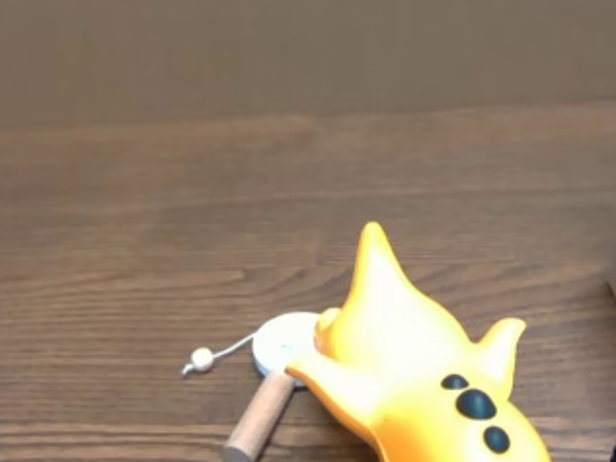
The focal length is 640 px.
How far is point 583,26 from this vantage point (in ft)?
1.812

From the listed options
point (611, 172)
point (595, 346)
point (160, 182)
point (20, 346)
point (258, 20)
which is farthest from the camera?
point (258, 20)

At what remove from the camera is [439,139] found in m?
0.548

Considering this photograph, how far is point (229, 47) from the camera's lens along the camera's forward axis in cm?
58.3

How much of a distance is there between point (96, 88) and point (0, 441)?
39.1cm

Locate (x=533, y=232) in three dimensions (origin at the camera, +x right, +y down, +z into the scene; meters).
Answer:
(0.150, 0.001, 0.422)

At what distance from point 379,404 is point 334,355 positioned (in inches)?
1.40

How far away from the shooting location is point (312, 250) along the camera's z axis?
1.394ft

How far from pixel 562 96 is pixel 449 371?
1.421 ft

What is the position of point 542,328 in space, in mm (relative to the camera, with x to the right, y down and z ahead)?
(128, 53, 346)

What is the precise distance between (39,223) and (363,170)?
0.836 ft

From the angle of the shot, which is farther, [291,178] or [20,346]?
[291,178]

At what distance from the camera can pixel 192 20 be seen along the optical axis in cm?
57.1

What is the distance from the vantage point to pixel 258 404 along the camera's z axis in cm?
29.9

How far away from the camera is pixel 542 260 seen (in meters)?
0.397

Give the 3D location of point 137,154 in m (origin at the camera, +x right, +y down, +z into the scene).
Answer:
(-0.154, -0.069, 0.571)

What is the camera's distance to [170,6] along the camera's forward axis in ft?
1.854

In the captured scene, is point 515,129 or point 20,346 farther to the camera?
point 515,129

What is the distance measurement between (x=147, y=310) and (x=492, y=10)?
1.287 ft

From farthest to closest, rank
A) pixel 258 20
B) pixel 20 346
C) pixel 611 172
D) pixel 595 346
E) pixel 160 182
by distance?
pixel 258 20
pixel 160 182
pixel 611 172
pixel 20 346
pixel 595 346

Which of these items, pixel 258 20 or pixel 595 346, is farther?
pixel 258 20

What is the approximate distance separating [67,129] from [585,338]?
0.514 m

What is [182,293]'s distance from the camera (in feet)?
1.306
